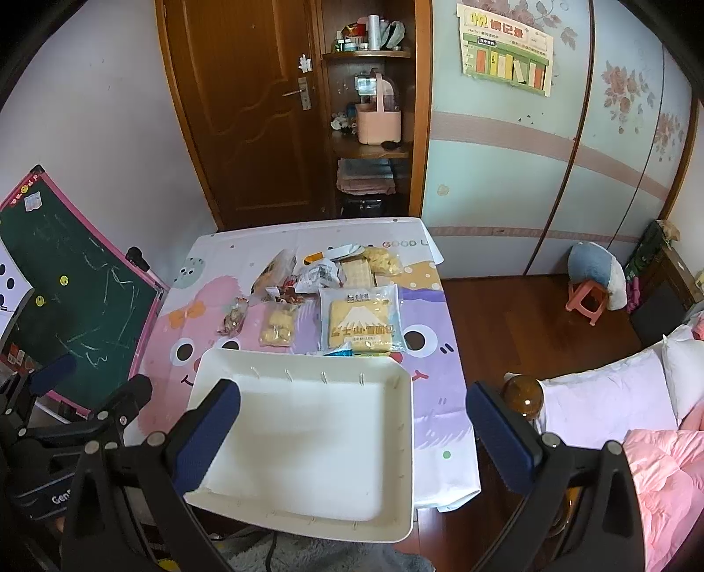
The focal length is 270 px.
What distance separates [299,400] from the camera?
0.403m

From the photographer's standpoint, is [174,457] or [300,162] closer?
[174,457]

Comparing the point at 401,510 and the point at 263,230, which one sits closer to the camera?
the point at 401,510

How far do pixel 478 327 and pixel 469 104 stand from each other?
1.009m

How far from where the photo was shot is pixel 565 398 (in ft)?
1.582

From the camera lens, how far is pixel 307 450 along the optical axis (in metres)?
0.352

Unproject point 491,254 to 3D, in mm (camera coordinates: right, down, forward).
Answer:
(728, -256, 1269)

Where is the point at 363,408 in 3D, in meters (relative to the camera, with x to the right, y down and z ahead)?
(0.016, 0.161, 0.389)

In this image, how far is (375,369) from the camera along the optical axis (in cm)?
38.0

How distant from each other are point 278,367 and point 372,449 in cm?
18.8

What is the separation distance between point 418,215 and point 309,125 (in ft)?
2.634

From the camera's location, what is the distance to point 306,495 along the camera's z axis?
30.9cm

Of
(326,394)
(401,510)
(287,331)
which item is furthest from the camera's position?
(287,331)

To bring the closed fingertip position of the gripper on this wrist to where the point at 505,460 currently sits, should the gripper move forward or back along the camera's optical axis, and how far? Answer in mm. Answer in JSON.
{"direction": "back", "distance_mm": 58}

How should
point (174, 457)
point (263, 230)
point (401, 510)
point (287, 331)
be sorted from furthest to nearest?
point (263, 230) > point (287, 331) > point (401, 510) > point (174, 457)

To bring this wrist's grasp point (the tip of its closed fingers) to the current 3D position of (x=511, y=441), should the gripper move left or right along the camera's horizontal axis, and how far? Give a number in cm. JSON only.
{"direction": "right", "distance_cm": 5.2}

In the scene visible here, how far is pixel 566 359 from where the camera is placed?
42.05 inches

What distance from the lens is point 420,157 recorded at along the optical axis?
85.2 centimetres

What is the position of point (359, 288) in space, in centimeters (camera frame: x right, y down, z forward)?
(1.2, -2.6, 49.8)

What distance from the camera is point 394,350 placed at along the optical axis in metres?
0.446

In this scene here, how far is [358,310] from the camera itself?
466 mm

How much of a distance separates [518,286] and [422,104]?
115.9cm

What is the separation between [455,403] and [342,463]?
19.7cm

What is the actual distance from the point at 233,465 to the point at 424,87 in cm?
107.9

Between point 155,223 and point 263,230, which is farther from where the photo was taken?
point 155,223

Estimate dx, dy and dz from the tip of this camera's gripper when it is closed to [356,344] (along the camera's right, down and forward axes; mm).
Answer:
(5, 31, 307)

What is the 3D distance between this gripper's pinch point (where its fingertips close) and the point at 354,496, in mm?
293
